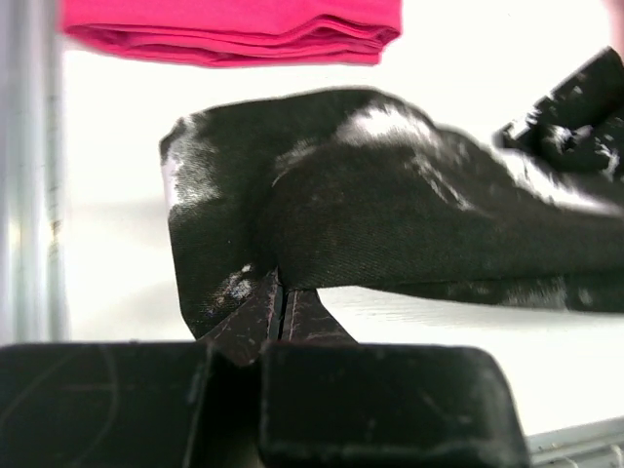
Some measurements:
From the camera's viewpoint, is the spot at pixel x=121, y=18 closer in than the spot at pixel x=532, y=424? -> Yep.
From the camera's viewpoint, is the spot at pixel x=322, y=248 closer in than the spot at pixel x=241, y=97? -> Yep.
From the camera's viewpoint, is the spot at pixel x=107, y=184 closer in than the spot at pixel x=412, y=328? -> Yep.
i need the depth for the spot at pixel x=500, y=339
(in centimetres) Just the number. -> 45.0
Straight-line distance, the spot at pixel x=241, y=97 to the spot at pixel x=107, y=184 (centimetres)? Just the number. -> 15.6
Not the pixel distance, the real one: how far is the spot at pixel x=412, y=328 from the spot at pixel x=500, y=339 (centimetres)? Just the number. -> 11.7
